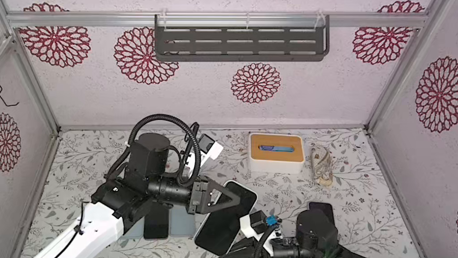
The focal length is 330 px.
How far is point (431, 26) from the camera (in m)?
0.948
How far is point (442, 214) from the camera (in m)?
0.941
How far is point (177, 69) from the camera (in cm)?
109.9
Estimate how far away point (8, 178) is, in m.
0.995
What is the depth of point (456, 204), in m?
0.881
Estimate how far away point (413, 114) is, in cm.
105.3
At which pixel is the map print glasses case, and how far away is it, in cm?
(321, 160), 110.4 cm
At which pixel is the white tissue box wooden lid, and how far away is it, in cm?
(269, 153), 110.8 cm
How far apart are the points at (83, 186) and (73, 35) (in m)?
0.460
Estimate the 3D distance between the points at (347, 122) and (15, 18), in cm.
116.2
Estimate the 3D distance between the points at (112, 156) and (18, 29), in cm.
46.8
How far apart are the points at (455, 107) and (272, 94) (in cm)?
52.6
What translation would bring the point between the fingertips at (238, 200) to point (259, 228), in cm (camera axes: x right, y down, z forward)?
3.2, 4.5, -5.4
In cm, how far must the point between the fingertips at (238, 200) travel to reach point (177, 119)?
22.2
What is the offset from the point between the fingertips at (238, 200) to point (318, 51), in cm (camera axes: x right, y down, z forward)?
26.1, -38.5, 29.2
